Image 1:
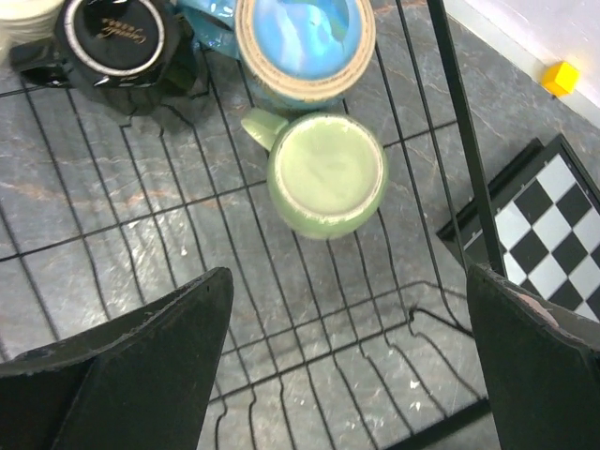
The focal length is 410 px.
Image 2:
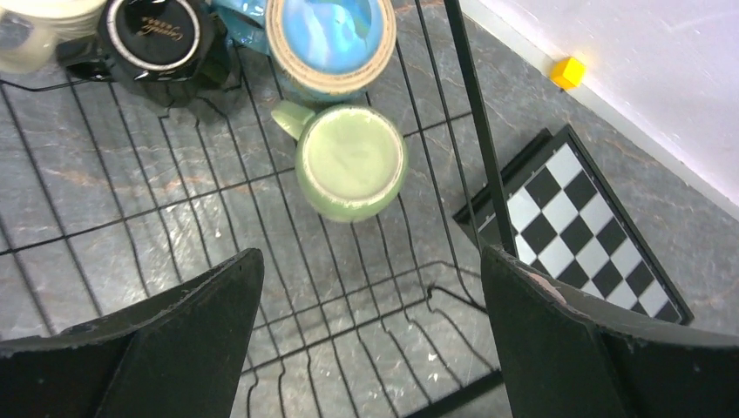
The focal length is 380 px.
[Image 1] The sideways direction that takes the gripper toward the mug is left.
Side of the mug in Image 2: left.
